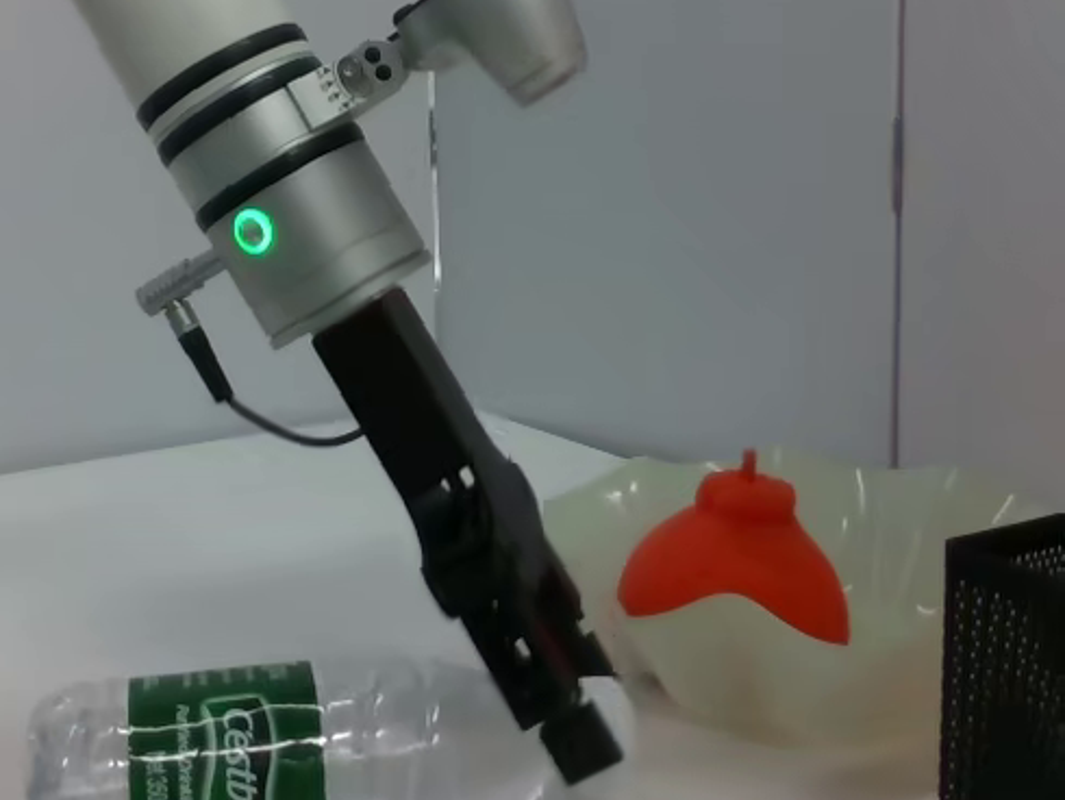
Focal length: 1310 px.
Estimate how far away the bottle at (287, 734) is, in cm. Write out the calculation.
True size ≈ 14.5 cm
Edge pixels: (31, 734), (524, 734)
Size in the image = 524 - 31 = 493 px
Distance = focal length * true size / size in the image = 1310 * 14.5 / 493 = 38.5 cm
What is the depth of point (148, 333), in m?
0.92
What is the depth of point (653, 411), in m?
0.82
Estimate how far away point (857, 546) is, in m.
0.57
